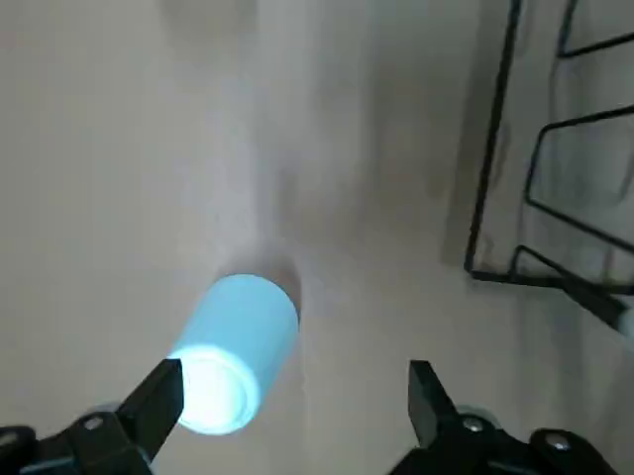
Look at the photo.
If you guide a person facing the camera toward the cup holder at (555, 277) by clock directions, with 12 straight ahead, is it closer to 3 o'clock or 9 o'clock?
[1] 3 o'clock
[2] 9 o'clock
-> 2
If the cup holder at (555, 277) slid sideways at a constant speed, which way, left or right, would get it out of the photo later?
[1] right
[2] left
-> 2
